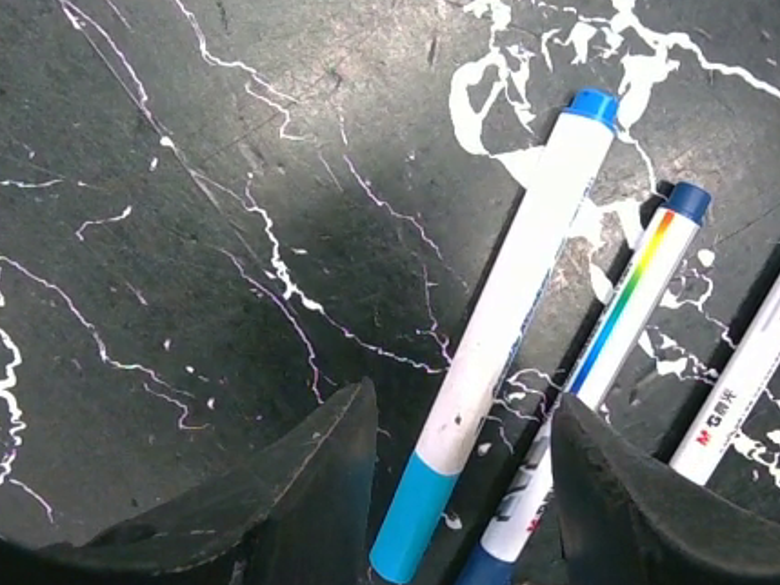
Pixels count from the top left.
In this image, the depth of the blue cap at (593, 102) is roughly 15.4cm.
Laterally, the blue cap at (593, 102) lies away from the gripper tips by 2.8cm right.
